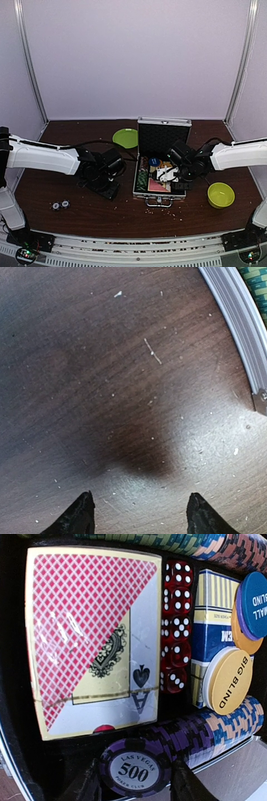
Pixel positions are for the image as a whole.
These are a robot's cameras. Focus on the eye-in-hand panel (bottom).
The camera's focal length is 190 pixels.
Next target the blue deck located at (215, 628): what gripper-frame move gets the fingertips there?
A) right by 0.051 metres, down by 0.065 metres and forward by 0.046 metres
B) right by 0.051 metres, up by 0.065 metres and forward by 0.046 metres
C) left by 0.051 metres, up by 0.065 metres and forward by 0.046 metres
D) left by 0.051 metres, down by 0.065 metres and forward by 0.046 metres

B

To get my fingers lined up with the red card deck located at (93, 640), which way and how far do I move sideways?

left by 0.018 metres

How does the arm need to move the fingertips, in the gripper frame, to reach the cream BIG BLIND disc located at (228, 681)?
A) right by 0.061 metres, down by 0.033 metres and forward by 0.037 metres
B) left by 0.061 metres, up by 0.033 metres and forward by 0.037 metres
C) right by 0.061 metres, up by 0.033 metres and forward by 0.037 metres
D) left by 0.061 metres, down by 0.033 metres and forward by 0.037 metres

C

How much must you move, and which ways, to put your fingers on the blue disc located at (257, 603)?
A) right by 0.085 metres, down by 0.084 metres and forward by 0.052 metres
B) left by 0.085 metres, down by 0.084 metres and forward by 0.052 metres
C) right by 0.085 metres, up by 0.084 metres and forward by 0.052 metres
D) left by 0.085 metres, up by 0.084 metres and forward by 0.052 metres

C

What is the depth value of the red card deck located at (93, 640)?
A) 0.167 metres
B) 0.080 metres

B

